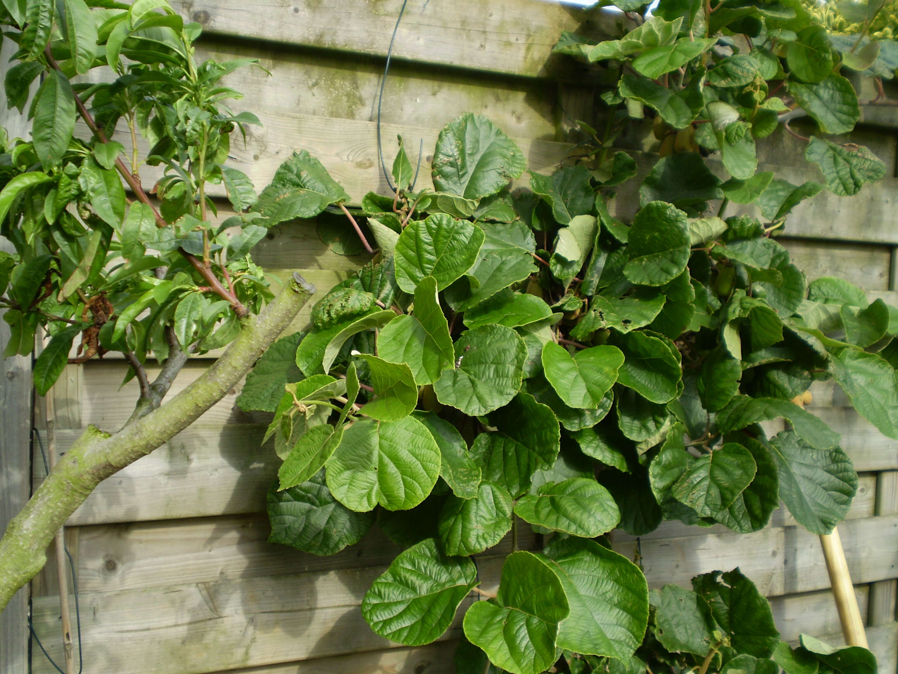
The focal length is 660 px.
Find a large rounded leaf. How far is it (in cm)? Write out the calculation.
Location: (600, 598)
Edges: (574, 538), (625, 660)
Apparent size = sqrt((625 - 574)^2 + (660 - 538)^2) = 132 px
Actual size ≈ 15.4 cm
Depth = focal length * actual size / apparent size = 660 * 15.4 / 132 = 77.0 cm
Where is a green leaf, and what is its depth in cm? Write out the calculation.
Location: (776, 411)
Edges: (724, 408), (838, 434)
Apparent size = sqrt((838 - 724)^2 + (434 - 408)^2) = 117 px
Actual size ≈ 15.5 cm
Depth = focal length * actual size / apparent size = 660 * 15.5 / 117 = 87.4 cm
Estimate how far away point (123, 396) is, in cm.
87.8
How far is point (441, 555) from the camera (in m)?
0.807
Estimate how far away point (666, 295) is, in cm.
88.0
